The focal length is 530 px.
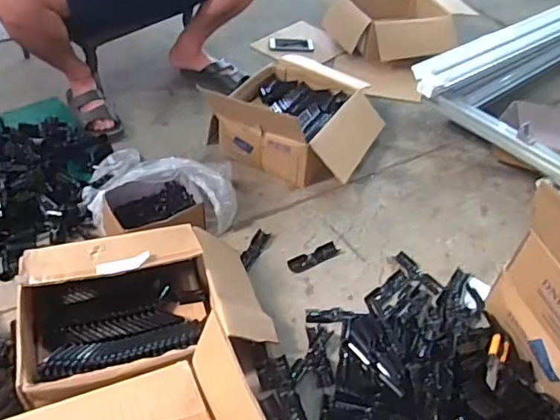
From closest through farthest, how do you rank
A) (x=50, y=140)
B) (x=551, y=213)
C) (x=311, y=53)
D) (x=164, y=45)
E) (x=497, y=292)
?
(x=551, y=213) → (x=497, y=292) → (x=50, y=140) → (x=164, y=45) → (x=311, y=53)

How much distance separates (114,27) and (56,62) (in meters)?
0.22

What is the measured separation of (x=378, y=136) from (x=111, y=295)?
82.1 cm

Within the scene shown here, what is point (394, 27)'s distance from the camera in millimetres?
1730

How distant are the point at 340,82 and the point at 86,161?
708 mm

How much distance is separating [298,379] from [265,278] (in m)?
0.25

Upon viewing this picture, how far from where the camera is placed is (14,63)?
165.4 centimetres

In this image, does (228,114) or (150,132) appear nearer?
(228,114)

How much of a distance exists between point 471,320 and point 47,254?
2.717 feet

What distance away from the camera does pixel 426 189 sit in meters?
1.37

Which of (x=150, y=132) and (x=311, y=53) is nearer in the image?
(x=150, y=132)

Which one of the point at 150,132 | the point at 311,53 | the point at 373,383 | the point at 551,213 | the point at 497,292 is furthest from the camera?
the point at 311,53

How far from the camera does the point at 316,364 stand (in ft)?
3.22

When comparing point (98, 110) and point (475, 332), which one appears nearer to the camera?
point (475, 332)

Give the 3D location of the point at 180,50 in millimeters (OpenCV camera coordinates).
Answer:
(-300, -479, 1613)

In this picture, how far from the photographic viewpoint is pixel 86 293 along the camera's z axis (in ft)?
3.29

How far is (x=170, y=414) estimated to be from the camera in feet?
2.43

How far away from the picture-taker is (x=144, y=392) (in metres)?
0.79

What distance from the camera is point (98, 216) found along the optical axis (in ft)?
3.82

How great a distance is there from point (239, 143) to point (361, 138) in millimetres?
319

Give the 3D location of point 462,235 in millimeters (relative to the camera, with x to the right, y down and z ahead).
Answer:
(421, 58, 1221)

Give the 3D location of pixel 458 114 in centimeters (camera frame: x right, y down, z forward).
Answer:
(49.8, -26.8, 148.6)

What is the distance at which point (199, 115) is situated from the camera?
1530 mm
